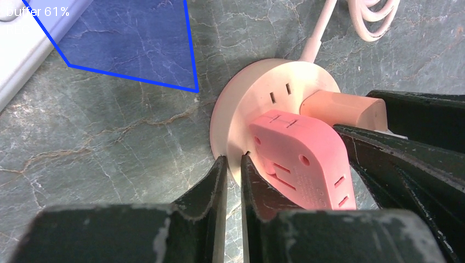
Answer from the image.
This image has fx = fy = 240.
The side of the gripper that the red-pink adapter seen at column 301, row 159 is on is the right.
